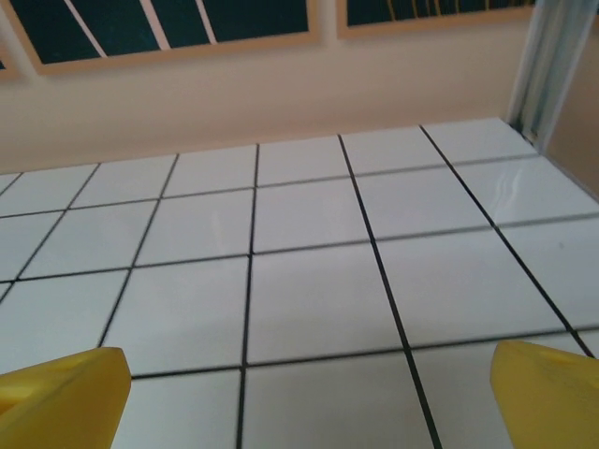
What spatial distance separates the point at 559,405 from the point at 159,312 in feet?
0.813

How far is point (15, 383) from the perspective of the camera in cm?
7.2

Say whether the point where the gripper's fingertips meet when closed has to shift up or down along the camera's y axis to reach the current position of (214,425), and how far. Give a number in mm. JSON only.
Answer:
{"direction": "down", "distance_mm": 73}

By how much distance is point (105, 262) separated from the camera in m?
0.314

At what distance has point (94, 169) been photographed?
0.448 m

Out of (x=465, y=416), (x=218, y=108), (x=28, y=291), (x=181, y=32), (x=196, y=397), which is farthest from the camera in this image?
(x=218, y=108)

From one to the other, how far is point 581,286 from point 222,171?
0.338 metres

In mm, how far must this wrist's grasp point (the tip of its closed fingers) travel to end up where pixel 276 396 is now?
132

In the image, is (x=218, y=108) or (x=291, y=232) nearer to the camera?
(x=291, y=232)

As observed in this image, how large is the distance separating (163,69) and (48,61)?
12.9 cm

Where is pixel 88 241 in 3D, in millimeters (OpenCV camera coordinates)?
(-194, 12, 338)

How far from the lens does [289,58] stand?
426 millimetres

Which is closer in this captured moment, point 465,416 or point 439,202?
point 465,416

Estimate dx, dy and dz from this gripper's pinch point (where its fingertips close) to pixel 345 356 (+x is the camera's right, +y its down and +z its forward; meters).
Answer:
(0.026, 0.044, 0.131)

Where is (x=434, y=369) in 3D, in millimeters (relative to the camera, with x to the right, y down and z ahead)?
(78, 81, 212)

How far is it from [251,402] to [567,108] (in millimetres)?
460

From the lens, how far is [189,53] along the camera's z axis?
0.420 meters

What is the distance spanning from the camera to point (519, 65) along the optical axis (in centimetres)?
44.1

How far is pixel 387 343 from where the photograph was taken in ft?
0.747

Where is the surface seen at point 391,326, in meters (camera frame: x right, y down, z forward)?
(0.059, 0.063, 0.237)

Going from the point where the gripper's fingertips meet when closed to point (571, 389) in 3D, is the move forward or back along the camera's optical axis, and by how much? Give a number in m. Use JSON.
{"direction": "back", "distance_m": 0.026}

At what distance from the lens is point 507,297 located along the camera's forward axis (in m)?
0.245

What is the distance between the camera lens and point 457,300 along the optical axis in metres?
0.247

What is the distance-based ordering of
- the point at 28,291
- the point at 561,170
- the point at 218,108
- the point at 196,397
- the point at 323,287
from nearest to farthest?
the point at 196,397, the point at 323,287, the point at 28,291, the point at 561,170, the point at 218,108

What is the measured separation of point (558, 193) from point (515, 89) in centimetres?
19.8

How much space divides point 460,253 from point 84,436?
0.265m

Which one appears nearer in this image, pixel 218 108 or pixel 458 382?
pixel 458 382
